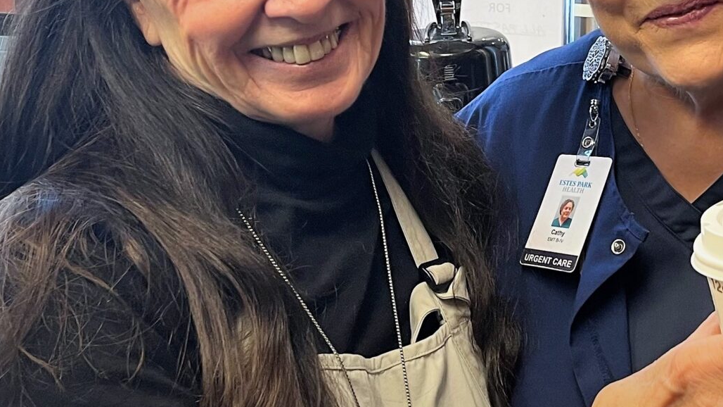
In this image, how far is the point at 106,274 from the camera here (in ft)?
3.70

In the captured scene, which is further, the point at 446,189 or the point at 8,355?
the point at 446,189

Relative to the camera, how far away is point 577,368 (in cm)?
136

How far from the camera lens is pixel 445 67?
7.33 ft

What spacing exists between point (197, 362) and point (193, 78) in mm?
310

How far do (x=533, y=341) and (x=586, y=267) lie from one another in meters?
0.11

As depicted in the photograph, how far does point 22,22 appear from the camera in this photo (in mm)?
1301

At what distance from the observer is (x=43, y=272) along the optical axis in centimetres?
112

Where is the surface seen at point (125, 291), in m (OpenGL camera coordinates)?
(-0.21, -0.08, -1.13)

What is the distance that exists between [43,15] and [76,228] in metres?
0.28

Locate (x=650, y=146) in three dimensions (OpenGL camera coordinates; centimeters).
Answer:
(37, 7, -147)

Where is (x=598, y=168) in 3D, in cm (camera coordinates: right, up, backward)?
(30, 4, -144)

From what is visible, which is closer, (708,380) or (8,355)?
(708,380)

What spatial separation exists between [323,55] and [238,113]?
0.11 metres

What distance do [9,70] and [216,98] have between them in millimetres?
220

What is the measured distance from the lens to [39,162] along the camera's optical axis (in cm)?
128

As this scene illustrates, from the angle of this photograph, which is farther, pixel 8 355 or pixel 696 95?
pixel 696 95

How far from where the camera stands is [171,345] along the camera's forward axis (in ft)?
3.73

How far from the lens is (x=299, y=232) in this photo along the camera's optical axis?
1301 mm

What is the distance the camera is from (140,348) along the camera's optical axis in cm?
110

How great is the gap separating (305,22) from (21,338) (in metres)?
0.41

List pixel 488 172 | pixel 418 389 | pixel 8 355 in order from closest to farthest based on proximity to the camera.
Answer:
pixel 8 355
pixel 418 389
pixel 488 172

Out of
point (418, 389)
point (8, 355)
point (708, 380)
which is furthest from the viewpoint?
point (418, 389)
